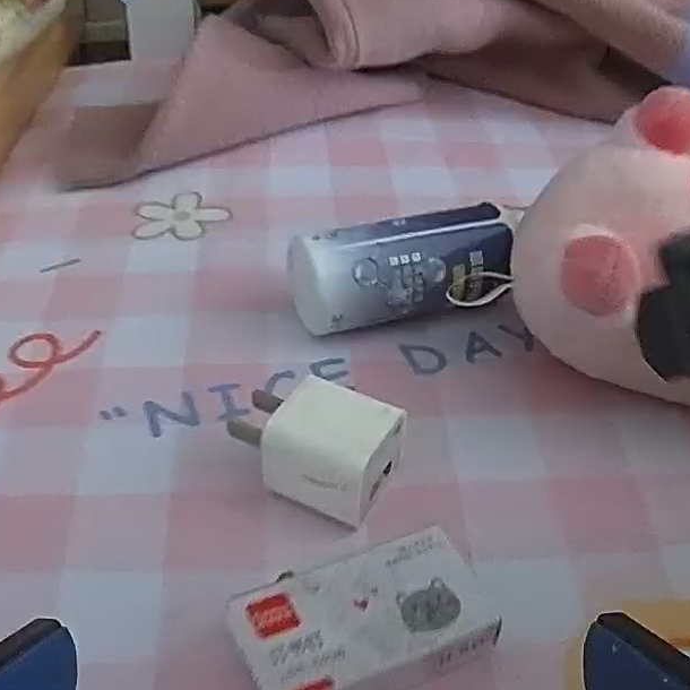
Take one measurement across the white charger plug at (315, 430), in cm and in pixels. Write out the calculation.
Real size ≈ 3.3 cm
Endpoints: (284, 498), (337, 383)
Size in the image = sqrt((337 - 284)^2 + (498 - 383)^2) = 127 px
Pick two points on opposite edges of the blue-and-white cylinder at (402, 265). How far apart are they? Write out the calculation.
Real size ≈ 3.2 cm
Endpoints: (394, 219), (411, 318)
Size in the image = sqrt((411 - 394)^2 + (318 - 219)^2) = 100 px
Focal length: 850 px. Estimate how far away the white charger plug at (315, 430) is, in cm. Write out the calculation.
Distance = focal length * real size / size in the image = 850 * 3.3 / 127 = 22.1 cm
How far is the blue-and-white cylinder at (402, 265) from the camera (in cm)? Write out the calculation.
Distance = focal length * real size / size in the image = 850 * 3.2 / 100 = 27.2 cm
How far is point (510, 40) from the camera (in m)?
0.39
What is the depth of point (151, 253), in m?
0.31
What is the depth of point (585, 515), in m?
0.22
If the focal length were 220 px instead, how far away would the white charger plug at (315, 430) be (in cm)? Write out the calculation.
Distance = focal length * real size / size in the image = 220 * 3.3 / 127 = 5.7 cm
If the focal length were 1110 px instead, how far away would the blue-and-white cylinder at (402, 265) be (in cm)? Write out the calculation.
Distance = focal length * real size / size in the image = 1110 * 3.2 / 100 = 35.5 cm
